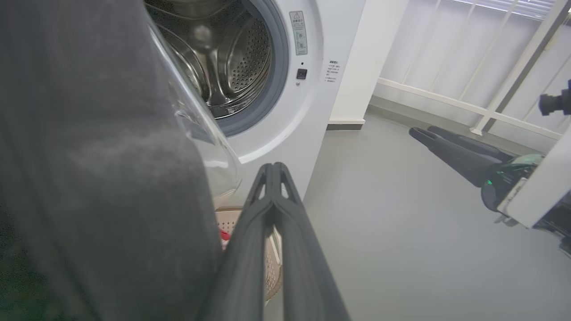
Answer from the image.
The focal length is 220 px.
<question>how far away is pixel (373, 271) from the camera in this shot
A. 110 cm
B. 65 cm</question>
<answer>B</answer>
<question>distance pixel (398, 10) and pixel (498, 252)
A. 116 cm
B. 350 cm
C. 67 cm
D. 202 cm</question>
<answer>A</answer>
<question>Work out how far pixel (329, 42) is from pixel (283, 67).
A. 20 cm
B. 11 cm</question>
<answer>B</answer>
